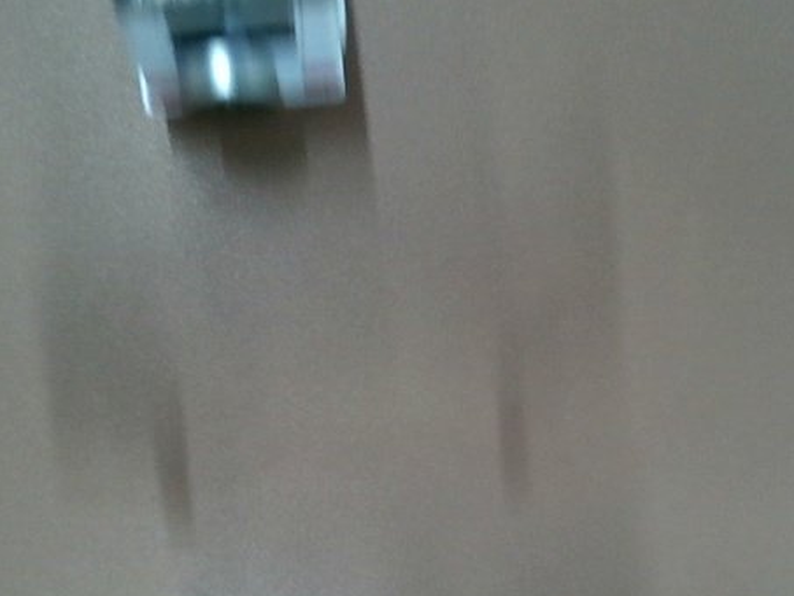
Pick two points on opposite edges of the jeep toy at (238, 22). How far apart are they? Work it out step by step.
Physical size ≈ 4.9 cm
Edge pixels: (125, 34), (347, 12)
Size in the image = √((347 - 125)² + (34 - 12)²) = 223 px
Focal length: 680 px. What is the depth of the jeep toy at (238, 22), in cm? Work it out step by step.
Depth = focal length × physical size / size in the image = 680 × 4.9 / 223 = 14.9 cm
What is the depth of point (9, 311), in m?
0.17
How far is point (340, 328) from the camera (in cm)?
18.6
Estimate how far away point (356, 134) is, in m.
0.18
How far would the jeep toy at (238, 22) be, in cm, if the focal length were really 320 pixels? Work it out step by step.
Depth = focal length × physical size / size in the image = 320 × 4.9 / 223 = 7.0 cm
